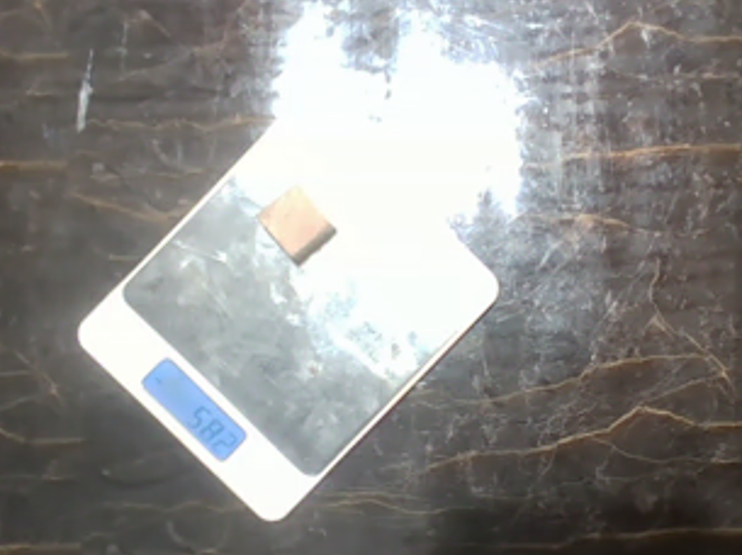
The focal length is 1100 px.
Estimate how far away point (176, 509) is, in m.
0.426
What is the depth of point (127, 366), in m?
0.417
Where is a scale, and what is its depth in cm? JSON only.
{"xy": [305, 295], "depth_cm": 41.5}
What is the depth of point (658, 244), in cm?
42.2
